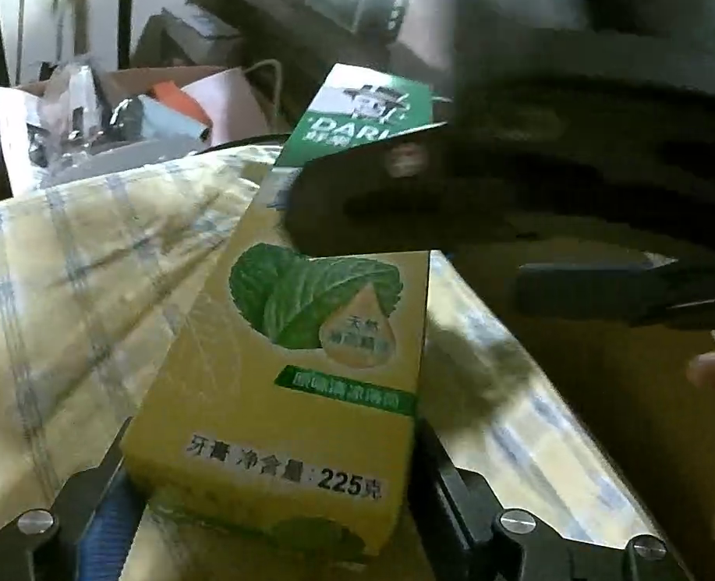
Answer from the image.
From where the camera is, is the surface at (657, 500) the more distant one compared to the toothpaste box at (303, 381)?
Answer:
yes
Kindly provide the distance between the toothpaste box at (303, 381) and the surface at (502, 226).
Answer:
5.2 cm
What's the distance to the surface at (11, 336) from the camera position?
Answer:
13.1 cm
